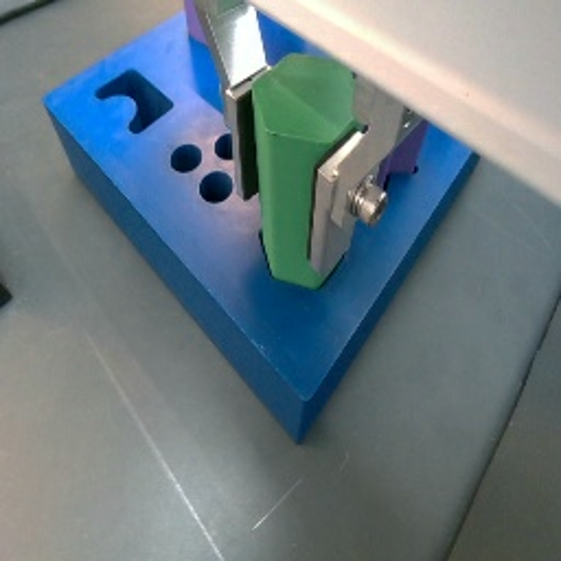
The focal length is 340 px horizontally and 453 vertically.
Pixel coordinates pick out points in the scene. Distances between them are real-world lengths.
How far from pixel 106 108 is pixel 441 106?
0.726 feet

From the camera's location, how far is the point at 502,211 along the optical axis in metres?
0.26

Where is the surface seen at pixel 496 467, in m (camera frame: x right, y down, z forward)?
(0.111, 0.070, 0.169)

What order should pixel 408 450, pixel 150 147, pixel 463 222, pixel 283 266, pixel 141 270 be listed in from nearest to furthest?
1. pixel 283 266
2. pixel 408 450
3. pixel 150 147
4. pixel 141 270
5. pixel 463 222

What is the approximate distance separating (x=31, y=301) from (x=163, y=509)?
13.6cm

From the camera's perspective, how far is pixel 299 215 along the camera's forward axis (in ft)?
0.46

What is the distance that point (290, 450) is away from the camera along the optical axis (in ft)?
0.59

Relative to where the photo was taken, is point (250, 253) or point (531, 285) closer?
point (250, 253)

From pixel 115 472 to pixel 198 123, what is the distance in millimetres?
159

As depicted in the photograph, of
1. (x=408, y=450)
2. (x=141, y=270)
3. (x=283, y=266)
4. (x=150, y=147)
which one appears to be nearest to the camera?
(x=283, y=266)

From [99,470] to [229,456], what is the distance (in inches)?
2.64

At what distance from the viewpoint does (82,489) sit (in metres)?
0.17

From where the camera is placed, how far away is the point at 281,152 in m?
0.12

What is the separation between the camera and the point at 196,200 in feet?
0.63

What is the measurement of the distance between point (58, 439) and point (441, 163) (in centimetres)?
25.0

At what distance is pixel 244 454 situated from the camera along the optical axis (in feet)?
0.59

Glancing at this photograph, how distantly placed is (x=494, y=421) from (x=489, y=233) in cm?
10.8

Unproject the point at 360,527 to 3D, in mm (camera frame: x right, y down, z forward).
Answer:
(42, 91, 166)

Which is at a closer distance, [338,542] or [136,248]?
[338,542]

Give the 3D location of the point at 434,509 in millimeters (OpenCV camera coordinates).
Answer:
(81, 86, 170)

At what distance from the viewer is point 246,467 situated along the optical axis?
0.18 m

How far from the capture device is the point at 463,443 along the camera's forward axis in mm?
183

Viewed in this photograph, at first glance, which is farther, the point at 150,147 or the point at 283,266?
the point at 150,147
